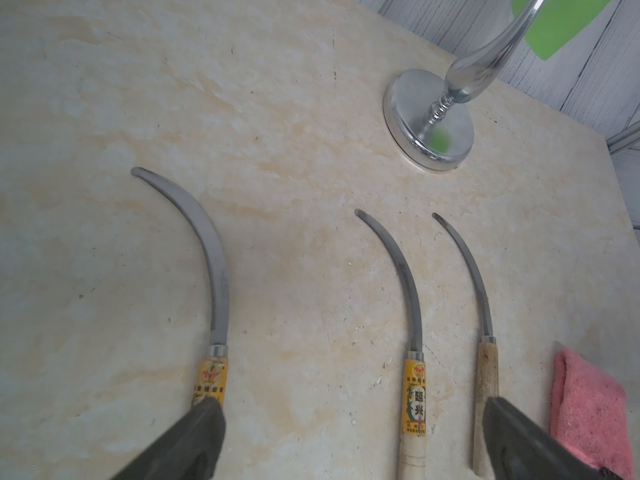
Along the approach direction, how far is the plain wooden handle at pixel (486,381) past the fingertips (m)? Still 0.143 m.
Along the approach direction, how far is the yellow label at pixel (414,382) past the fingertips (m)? Still 0.115 m.
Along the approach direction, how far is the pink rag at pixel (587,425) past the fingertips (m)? Still 0.128 m.
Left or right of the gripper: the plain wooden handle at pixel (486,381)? Pretty sure it's right.
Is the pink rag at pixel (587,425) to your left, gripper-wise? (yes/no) no
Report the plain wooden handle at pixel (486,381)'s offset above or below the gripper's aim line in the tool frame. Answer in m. Move 0.162 m down.
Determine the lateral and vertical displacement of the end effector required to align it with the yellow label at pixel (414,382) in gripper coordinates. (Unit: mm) It's 67 mm right and 131 mm down.
